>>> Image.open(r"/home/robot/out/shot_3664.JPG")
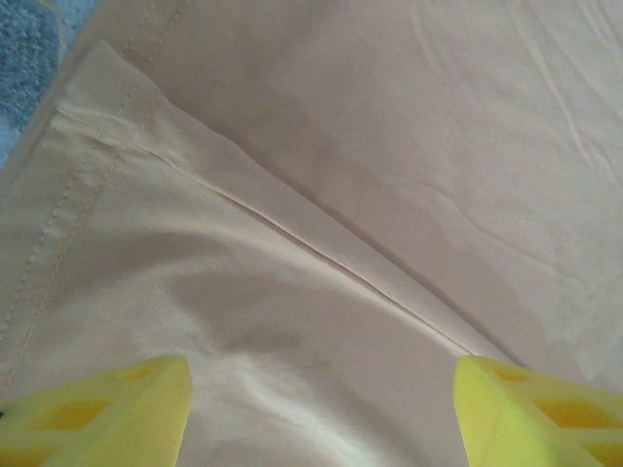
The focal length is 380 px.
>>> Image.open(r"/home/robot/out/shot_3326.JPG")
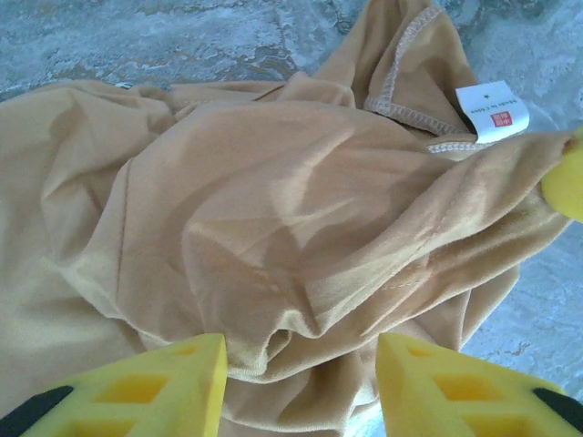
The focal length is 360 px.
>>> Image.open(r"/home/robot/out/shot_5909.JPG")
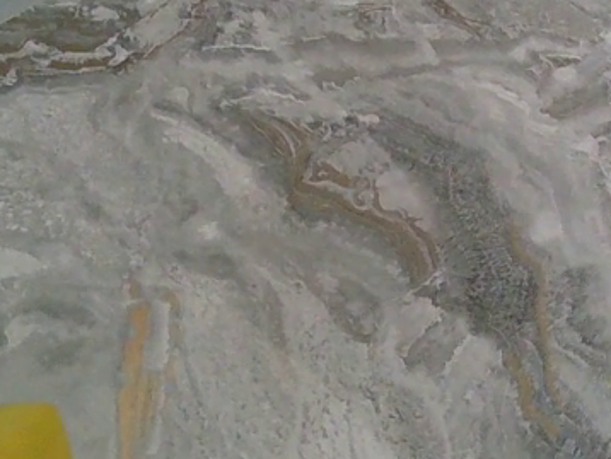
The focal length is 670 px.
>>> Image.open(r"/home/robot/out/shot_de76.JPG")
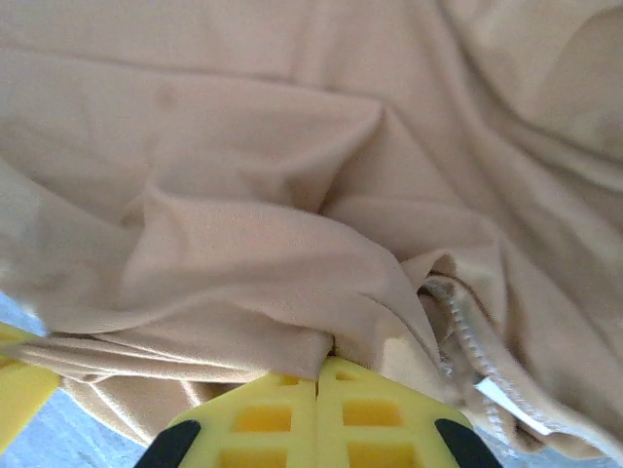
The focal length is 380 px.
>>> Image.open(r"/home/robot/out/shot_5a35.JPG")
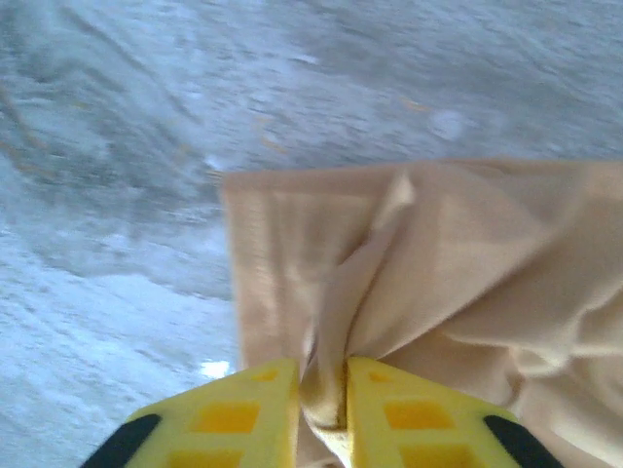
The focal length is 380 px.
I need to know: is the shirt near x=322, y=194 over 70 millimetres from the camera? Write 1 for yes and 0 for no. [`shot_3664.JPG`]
1
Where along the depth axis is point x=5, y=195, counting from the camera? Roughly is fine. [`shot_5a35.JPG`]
roughly 142 millimetres
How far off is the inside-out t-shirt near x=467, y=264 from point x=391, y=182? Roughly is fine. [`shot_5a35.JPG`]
roughly 36 millimetres
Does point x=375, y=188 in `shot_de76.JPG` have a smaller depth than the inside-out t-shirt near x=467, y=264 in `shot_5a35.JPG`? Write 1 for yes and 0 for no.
0
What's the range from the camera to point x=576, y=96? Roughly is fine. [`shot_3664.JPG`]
roughly 175 millimetres
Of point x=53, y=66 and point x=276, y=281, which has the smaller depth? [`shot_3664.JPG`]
point x=53, y=66
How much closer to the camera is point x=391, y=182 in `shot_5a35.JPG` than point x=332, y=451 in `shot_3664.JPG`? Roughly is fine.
36 millimetres
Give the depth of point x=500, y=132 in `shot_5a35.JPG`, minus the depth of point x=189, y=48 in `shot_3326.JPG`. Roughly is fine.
-58 millimetres
